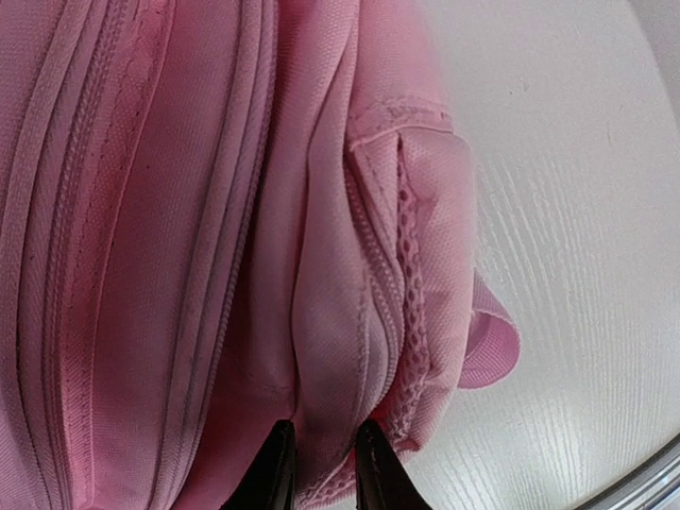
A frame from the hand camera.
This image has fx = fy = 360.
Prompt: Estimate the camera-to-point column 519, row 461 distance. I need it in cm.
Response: Depth: 15.8 cm.

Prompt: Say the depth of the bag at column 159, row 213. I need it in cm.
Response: It's roughly 9.2 cm from the lens.

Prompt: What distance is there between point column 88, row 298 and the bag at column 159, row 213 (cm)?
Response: Straight line: 3.5 cm.

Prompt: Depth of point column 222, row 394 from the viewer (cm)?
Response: I'd say 10.5 cm.

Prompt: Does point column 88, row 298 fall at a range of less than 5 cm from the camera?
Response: No.

